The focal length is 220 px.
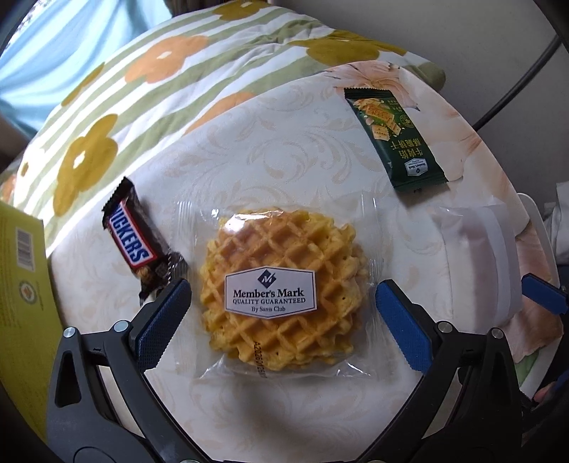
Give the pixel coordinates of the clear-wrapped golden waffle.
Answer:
(280, 295)

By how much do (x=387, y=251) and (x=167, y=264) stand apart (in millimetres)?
129

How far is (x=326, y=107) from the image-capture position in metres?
0.152

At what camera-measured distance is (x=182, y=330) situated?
0.108 meters

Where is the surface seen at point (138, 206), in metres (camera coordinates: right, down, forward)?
(-0.096, -0.008, 0.121)

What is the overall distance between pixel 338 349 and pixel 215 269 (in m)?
0.072

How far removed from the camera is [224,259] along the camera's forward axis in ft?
0.329

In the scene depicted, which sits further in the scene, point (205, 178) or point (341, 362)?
point (205, 178)

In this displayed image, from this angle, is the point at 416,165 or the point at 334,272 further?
the point at 416,165

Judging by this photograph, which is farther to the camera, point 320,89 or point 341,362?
point 320,89

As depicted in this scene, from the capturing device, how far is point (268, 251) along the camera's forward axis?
0.320 ft

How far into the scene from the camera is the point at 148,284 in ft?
0.344

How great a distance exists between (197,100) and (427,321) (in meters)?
0.508

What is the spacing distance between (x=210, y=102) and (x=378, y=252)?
41.3 centimetres

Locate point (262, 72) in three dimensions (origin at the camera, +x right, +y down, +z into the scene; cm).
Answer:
(-4.1, -28.2, 35.6)

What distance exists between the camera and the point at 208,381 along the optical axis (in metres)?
0.098

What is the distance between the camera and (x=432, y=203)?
127mm

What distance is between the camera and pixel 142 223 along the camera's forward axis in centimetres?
11.6
